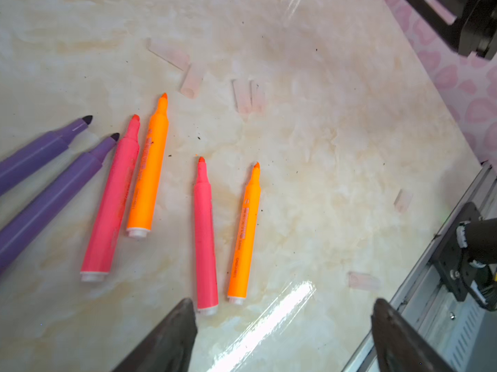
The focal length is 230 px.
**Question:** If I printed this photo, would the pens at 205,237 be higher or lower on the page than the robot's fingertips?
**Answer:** Higher.

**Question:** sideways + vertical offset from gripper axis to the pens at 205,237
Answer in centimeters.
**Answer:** 5.9cm left; 3.7cm down.

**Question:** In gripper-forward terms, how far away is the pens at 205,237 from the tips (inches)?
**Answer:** 3.5in.

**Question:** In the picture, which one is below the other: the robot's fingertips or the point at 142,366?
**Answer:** The point at 142,366.

